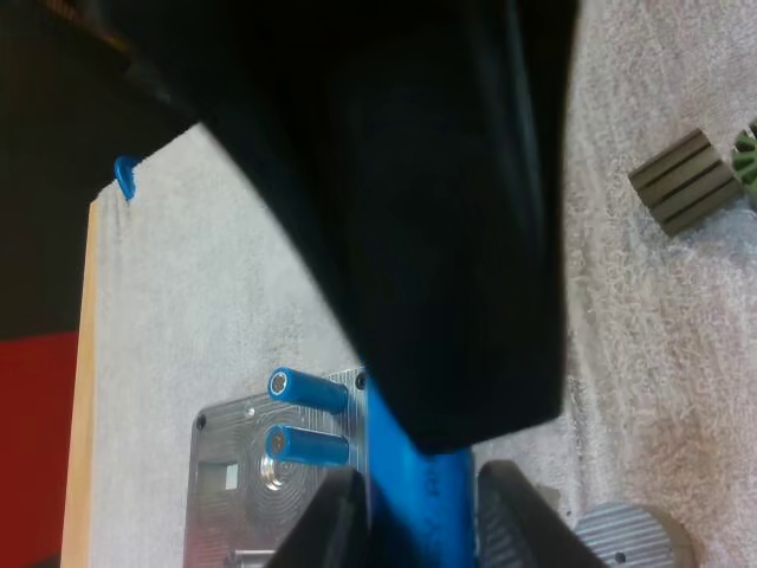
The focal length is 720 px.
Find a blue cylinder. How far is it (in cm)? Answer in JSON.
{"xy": [292, 387], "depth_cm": 38.0}
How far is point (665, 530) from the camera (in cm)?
31.9
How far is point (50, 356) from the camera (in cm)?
102.4
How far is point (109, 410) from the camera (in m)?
0.663
